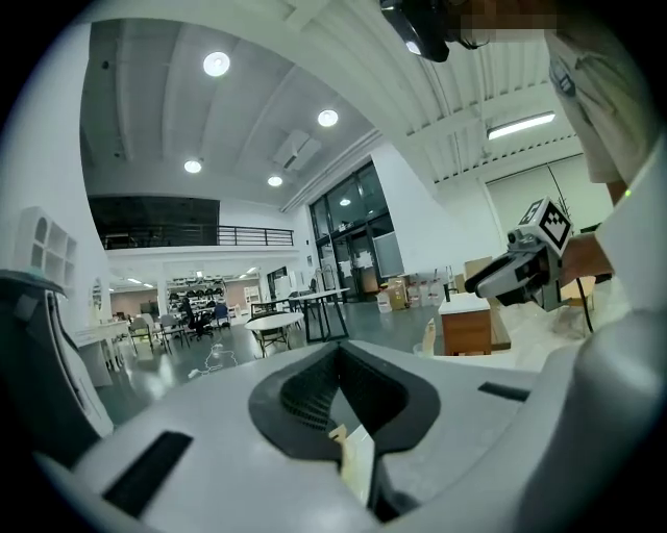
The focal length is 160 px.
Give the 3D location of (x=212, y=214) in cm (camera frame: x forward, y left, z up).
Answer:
(537.0, 504.0, 204.6)

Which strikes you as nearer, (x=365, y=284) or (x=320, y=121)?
(x=320, y=121)

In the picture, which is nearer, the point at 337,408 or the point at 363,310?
the point at 337,408

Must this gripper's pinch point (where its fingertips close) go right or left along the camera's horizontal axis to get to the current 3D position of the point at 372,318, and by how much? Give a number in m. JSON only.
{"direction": "right", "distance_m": 0.824}

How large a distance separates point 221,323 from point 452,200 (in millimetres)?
7852

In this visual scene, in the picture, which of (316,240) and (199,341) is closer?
(199,341)

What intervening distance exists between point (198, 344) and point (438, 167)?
6.522 meters

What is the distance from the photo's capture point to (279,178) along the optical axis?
210.78 inches

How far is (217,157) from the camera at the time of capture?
4.447 meters

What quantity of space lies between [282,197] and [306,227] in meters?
2.190

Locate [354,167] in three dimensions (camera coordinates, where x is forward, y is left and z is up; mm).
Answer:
(4959, -724, 3418)

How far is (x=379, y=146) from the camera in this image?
4.073m

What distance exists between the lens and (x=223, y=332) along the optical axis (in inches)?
149.87

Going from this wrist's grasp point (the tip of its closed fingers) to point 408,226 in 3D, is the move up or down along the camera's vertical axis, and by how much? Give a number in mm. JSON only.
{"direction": "up", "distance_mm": 1052}

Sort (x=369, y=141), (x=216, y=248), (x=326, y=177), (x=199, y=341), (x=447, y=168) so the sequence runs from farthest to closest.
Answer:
(x=326, y=177), (x=216, y=248), (x=369, y=141), (x=199, y=341), (x=447, y=168)

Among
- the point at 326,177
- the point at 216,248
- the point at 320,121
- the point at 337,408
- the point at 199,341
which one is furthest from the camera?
the point at 326,177

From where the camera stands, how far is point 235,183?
5599mm

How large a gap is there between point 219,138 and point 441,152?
6.464 meters

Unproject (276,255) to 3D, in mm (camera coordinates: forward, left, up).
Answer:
(6561, 2490, 382)

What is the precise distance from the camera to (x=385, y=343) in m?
1.908

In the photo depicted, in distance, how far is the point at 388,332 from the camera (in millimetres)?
2262

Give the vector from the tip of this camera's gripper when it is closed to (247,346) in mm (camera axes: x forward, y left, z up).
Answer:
(2446, 1648, -1502)

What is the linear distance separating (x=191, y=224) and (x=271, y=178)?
11.290ft

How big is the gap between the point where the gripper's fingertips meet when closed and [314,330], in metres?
3.298

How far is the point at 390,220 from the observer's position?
4588mm

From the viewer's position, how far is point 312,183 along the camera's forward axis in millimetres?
5793

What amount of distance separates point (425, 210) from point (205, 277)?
276.14 inches
